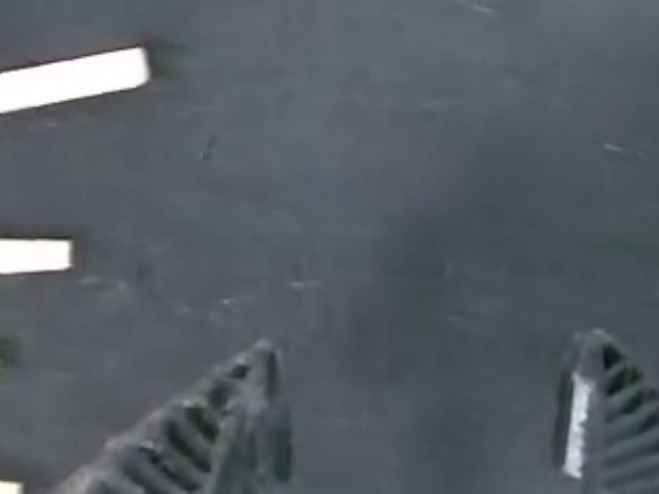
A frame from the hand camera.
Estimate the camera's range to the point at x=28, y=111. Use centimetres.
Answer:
approximately 15.4 cm
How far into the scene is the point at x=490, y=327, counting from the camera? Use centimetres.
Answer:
approximately 15.4 cm
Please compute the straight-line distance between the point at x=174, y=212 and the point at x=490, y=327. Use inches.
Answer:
approximately 2.1 in
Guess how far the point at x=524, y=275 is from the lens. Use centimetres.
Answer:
approximately 15.3 cm
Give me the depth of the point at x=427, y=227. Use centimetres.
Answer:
approximately 15.3 cm
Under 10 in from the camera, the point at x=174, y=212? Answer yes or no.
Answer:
yes
